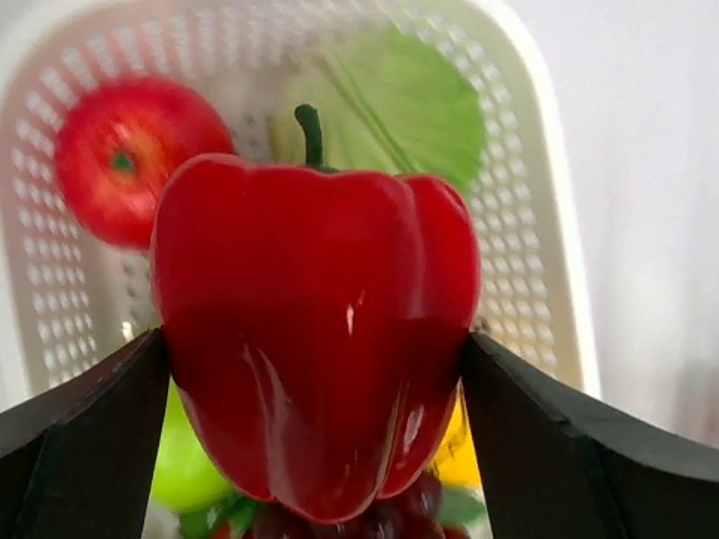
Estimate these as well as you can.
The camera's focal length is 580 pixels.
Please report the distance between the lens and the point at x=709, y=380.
Roughly 39cm.
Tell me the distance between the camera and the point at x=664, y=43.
Roughly 38cm.
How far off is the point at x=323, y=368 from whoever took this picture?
Roughly 12cm.
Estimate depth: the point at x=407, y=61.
Roughly 24cm.
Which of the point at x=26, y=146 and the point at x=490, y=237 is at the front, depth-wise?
The point at x=26, y=146.
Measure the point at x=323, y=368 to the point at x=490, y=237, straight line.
Roughly 21cm.
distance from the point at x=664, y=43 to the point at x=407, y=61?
Roughly 23cm.
